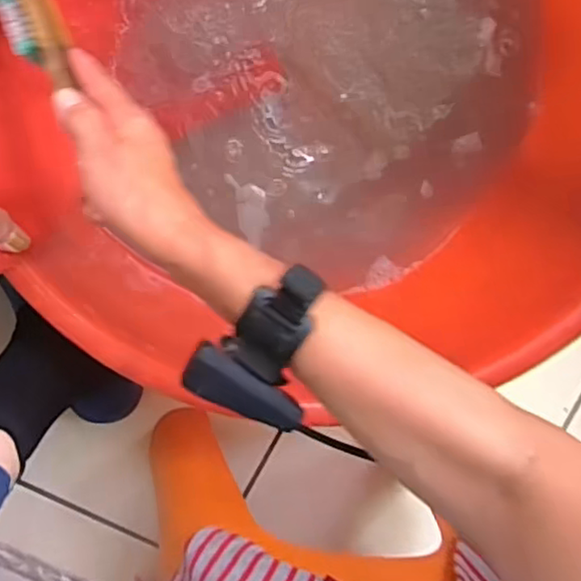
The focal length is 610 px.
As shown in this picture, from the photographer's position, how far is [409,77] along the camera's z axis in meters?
0.652

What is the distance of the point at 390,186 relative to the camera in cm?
68.3

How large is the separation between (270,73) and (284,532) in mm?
550

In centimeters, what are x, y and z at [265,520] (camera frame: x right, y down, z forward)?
(-4.3, 26.7, 83.6)

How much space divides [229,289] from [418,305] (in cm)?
37.0

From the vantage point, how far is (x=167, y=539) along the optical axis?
0.635 meters

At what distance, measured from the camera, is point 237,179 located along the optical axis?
634 millimetres

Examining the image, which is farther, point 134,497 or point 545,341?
point 134,497

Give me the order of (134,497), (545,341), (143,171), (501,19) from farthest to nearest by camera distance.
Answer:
(134,497), (501,19), (545,341), (143,171)

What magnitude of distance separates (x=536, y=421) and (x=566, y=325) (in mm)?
271

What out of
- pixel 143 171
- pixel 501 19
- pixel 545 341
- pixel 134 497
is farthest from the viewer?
pixel 134 497

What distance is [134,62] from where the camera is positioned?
0.568 metres

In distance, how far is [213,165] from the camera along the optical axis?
62.4 centimetres

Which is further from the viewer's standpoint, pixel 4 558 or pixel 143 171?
pixel 4 558

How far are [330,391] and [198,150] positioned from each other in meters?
0.350

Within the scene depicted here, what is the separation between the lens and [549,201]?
2.145 feet

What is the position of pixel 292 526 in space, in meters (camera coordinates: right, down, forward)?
(-0.011, 0.269, 0.834)

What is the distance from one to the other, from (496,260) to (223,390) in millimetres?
383

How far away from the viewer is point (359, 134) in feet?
2.149

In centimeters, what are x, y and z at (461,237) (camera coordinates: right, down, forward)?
(17.4, -6.7, 70.4)

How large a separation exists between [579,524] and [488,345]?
328mm

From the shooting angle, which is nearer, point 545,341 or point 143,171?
point 143,171

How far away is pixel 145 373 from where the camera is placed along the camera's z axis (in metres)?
0.505
